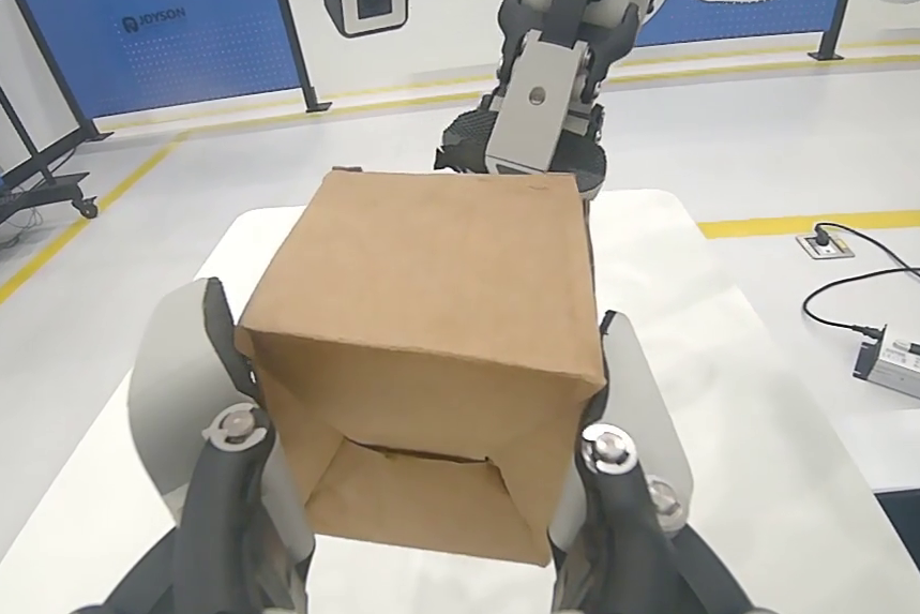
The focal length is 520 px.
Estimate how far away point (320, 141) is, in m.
2.629
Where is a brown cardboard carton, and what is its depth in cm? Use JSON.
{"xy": [418, 333], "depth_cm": 10.3}
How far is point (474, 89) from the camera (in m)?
2.926
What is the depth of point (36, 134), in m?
2.864
